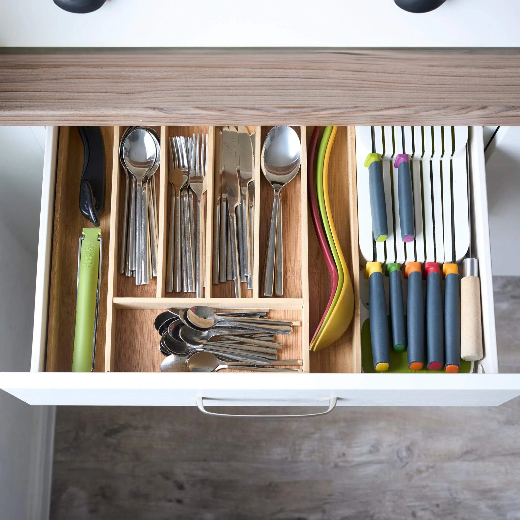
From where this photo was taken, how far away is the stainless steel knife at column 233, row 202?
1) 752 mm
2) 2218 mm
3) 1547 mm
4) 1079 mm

4

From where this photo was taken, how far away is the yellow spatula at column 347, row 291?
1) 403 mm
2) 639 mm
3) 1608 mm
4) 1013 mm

4

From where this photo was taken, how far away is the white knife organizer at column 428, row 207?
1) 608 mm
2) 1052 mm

2

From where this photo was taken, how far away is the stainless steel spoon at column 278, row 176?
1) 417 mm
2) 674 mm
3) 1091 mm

3

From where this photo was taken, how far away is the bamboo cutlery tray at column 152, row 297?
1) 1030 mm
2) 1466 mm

1

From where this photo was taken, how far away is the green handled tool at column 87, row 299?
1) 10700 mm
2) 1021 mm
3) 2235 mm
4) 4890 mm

2

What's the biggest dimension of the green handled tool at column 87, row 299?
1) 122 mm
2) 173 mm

2

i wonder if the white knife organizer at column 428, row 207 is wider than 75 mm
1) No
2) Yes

2

